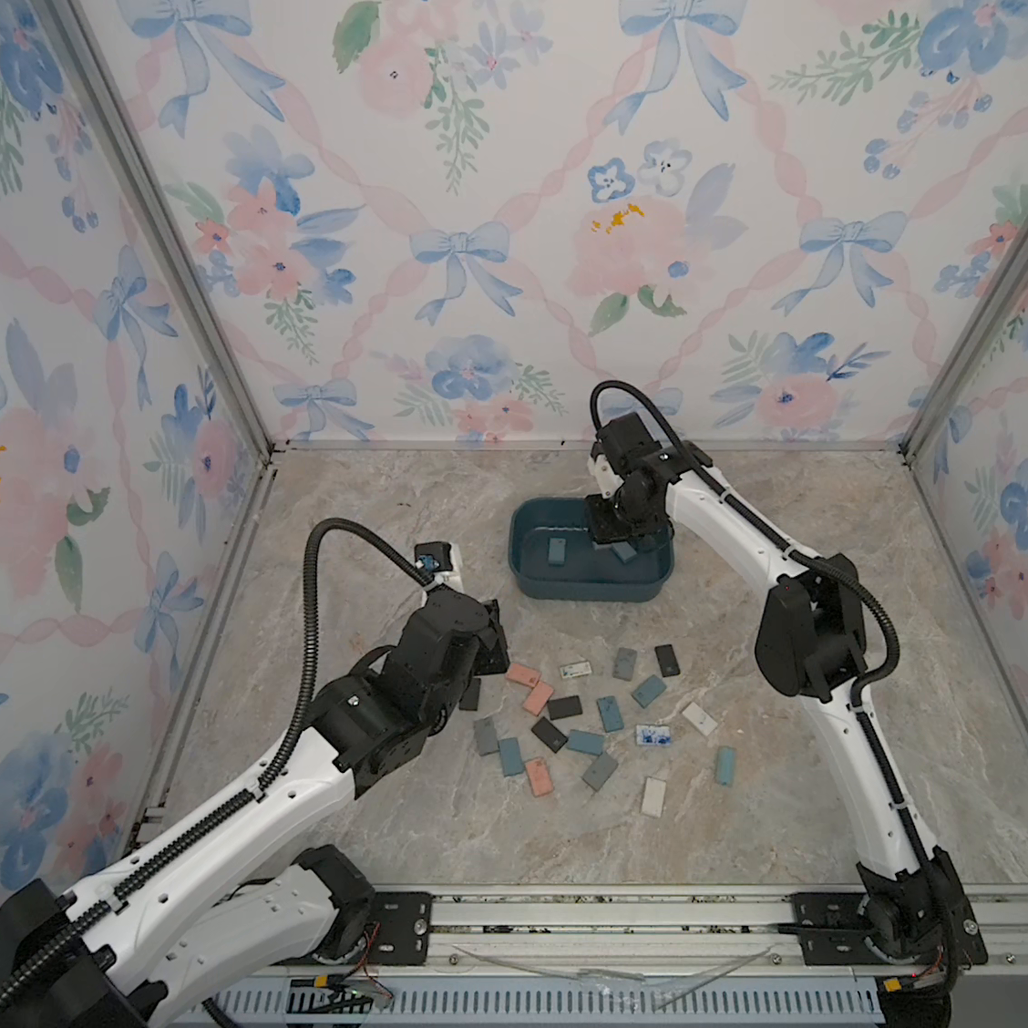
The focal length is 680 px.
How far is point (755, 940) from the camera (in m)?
0.76
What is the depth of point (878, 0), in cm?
75.7
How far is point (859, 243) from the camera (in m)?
0.97
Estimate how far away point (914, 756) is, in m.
0.88
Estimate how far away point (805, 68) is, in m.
0.81
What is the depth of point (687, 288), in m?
1.03
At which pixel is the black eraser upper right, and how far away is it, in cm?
(665, 656), 96.5 cm
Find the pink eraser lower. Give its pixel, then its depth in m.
(537, 700), 0.922 m
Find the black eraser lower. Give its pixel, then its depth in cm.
(546, 731), 89.9 cm
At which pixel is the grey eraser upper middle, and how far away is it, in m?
(624, 669), 0.950 m
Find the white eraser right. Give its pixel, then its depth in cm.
(704, 723), 90.0 cm
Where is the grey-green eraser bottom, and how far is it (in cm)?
(600, 771), 86.3 cm
